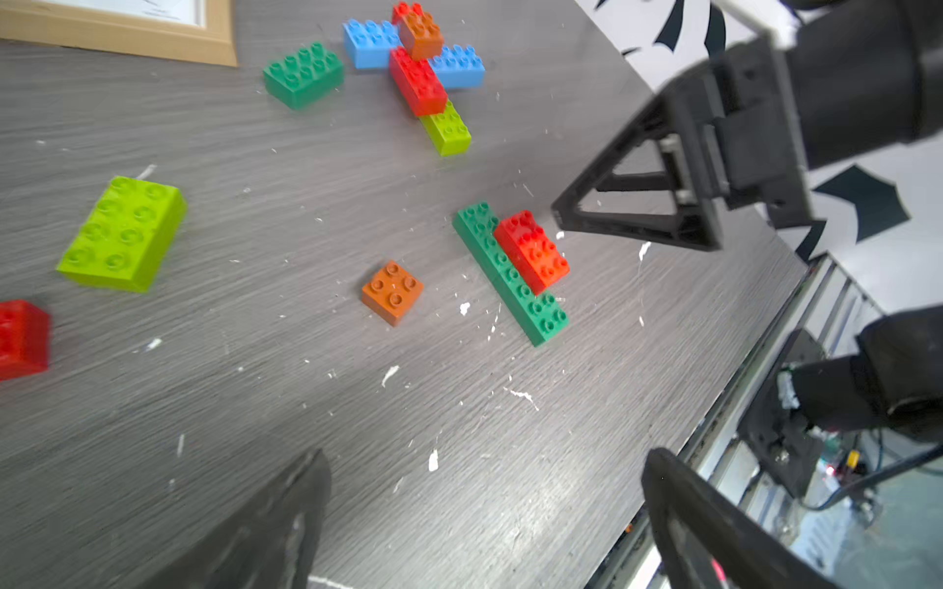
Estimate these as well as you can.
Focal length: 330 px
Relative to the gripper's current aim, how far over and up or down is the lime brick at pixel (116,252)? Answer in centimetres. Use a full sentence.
Before approaching the lime brick at pixel (116,252), the arm must first move 20.7 cm left and 1.8 cm up.
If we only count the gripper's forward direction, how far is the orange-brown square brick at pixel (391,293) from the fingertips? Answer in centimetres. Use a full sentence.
The forward distance from the fingertips along the gripper's axis to the orange-brown square brick at pixel (391,293) is 14.3 cm.
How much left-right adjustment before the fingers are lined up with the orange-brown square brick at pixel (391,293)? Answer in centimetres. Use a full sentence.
Relative to the jaws, the side-to-side position of the orange-brown square brick at pixel (391,293) is 6.3 cm left.
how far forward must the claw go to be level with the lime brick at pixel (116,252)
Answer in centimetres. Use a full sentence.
In the gripper's forward direction, the gap from the tips to the lime brick at pixel (116,252) measures 11.1 cm.
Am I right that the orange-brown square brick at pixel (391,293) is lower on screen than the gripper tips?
No.
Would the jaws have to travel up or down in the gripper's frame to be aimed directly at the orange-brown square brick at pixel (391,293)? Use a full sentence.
For pointing at the orange-brown square brick at pixel (391,293), the required vertical shift in gripper coordinates is down.
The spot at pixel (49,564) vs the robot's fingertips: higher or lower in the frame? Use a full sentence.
The spot at pixel (49,564) is lower in the frame.
